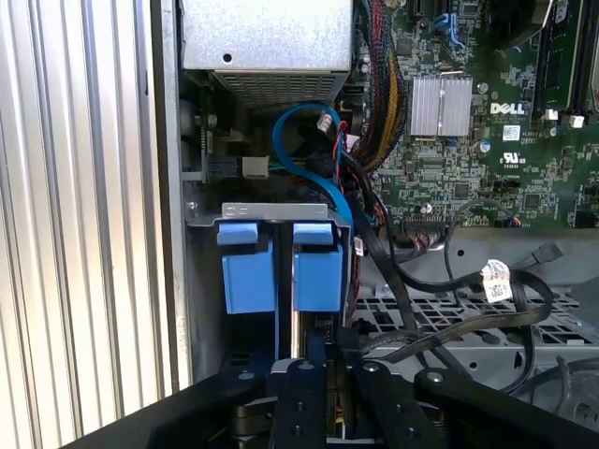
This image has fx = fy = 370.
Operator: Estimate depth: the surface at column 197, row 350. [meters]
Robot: 0.183 m from the camera.
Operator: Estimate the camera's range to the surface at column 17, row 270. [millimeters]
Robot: Approximately 317 mm.
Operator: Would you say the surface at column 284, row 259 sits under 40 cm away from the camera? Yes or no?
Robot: Yes
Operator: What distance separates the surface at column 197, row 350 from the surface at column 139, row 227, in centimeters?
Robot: Estimated: 16.6 cm.
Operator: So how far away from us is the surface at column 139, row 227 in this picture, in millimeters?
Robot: About 312 mm from the camera.
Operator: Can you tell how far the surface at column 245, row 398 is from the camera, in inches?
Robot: The depth is 4.0 in.
